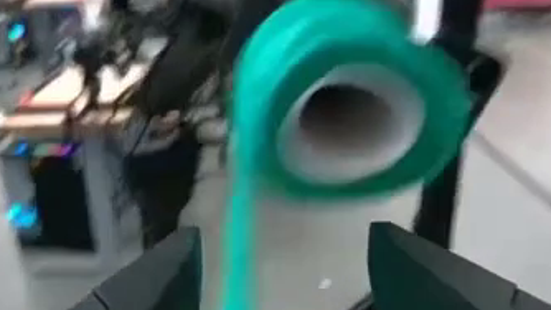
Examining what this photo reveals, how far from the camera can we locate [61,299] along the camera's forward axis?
2.012 metres

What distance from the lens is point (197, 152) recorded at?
590 millimetres

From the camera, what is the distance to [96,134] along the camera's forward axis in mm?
1921

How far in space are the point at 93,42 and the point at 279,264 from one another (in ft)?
4.109

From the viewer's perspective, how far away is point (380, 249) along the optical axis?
99mm

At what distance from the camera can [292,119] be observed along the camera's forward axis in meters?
0.108

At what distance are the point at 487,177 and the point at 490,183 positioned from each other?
71 mm

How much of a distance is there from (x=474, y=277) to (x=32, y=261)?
7.947ft

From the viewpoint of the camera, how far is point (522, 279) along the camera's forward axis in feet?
7.487

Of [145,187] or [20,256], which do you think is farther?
[20,256]

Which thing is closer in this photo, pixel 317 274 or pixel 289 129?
pixel 289 129

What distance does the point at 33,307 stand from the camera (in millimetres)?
1955

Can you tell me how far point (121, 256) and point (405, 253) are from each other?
2276mm

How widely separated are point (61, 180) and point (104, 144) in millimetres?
298

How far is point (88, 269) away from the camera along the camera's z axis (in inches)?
84.93

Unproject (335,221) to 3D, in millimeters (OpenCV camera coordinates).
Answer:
(302, 342, 2767)

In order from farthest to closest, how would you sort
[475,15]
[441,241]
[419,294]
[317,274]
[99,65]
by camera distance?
[317,274]
[99,65]
[441,241]
[475,15]
[419,294]

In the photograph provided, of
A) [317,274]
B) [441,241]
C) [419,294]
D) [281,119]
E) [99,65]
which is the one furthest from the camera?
[317,274]

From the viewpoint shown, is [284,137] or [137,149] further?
[137,149]

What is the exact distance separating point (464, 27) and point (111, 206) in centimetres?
178.9

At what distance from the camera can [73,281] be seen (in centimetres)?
211.1

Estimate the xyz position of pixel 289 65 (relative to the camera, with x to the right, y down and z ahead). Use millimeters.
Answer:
(2, -17, 103)

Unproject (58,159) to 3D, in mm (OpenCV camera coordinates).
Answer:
(-855, 16, 2041)
